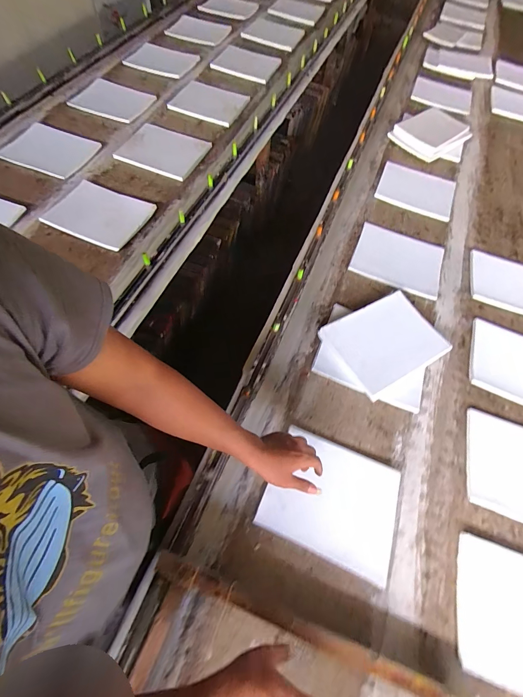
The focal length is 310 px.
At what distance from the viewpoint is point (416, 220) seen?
3.427 ft

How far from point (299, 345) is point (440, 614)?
1.955 feet

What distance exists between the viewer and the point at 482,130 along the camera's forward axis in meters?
1.25

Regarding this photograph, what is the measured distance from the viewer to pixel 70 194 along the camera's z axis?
2.999 ft

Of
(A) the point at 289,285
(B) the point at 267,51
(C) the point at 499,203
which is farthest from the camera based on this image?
(B) the point at 267,51

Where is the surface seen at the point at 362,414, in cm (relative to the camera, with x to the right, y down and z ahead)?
(24.2, 15.9, 74.0)

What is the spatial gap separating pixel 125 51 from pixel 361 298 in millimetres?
1374

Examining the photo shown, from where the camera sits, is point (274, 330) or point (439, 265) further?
point (439, 265)

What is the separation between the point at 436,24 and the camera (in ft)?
5.30

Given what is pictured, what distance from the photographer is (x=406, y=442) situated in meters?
0.72

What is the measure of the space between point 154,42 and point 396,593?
1989 mm

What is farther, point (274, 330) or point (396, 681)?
point (274, 330)

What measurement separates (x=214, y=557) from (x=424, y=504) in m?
0.44

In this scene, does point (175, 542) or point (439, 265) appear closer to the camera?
point (175, 542)

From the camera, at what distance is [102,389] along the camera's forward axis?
386mm

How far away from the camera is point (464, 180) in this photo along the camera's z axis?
114.9 centimetres

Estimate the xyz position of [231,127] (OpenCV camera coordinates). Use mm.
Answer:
(-111, -817, 1142)

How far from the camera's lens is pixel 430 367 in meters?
0.81

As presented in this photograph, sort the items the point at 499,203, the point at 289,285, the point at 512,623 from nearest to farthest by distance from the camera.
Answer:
the point at 512,623, the point at 289,285, the point at 499,203

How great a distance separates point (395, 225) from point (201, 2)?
1.52 m

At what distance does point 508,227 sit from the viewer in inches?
41.67

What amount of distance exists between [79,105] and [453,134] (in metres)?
1.36

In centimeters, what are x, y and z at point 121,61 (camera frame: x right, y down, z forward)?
(-55.3, -112.9, 121.9)
